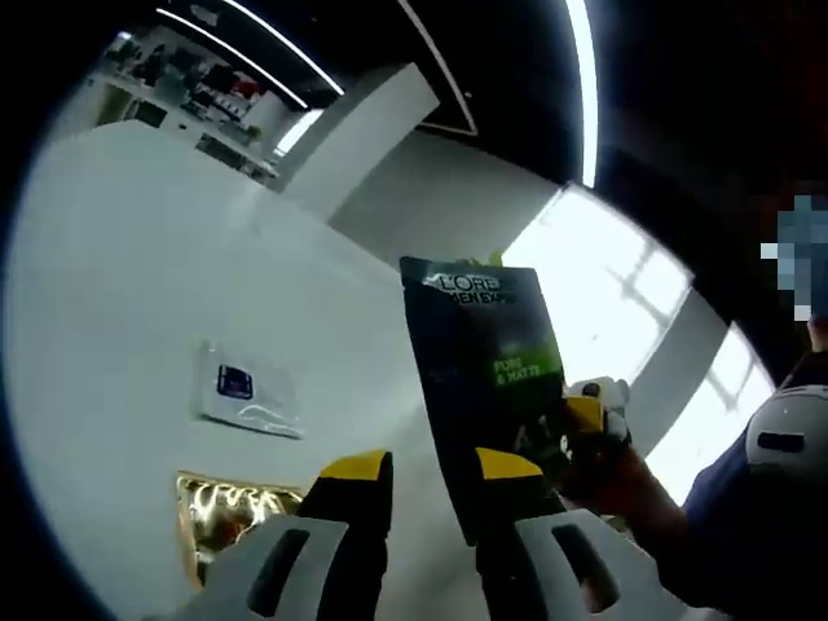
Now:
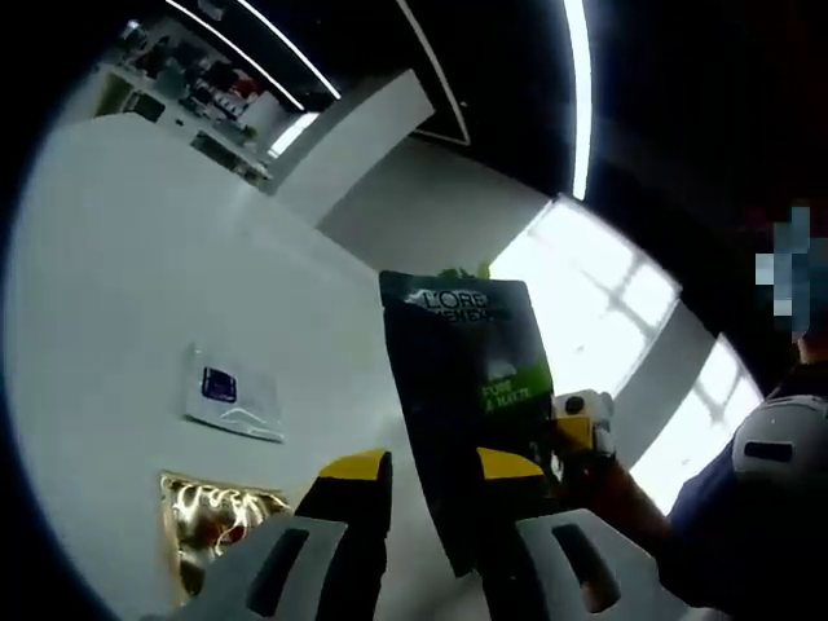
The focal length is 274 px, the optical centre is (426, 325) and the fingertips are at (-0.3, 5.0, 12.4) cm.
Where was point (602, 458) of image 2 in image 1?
[614, 442]
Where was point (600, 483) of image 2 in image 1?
[612, 469]
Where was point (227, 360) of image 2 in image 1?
[242, 357]
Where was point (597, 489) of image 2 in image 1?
[608, 476]
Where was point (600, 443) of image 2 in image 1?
[612, 427]
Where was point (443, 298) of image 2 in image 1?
[457, 281]
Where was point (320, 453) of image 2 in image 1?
[335, 450]
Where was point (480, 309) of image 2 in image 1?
[492, 292]
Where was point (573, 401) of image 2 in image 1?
[590, 387]
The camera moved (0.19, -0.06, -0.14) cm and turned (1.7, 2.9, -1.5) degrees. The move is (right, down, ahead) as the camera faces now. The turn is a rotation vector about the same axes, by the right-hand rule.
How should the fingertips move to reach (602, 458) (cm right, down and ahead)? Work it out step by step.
Same point in image 1: (614, 442)
Lens distortion: too large to triangulate
Depth ≈ 17.8 cm
Right of the camera ≈ 15.0 cm
Down from the camera ≈ 11.4 cm
Offset = (right, down, depth) − fingertips = (15.0, 11.4, 17.8) − (-0.3, 5.0, 12.4) = (15.3, 6.4, 5.4) cm
Between the fingers? no
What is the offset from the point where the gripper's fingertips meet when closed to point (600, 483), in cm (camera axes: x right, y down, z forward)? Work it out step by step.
Same point in image 1: (612, 469)
Lens distortion: too large to triangulate
Depth ≈ 20.4 cm
Right of the camera ≈ 17.9 cm
Down from the camera ≈ 16.2 cm
Offset = (right, down, depth) − fingertips = (17.9, 16.2, 20.4) − (-0.3, 5.0, 12.4) = (18.2, 11.2, 8.0) cm
Between the fingers? no
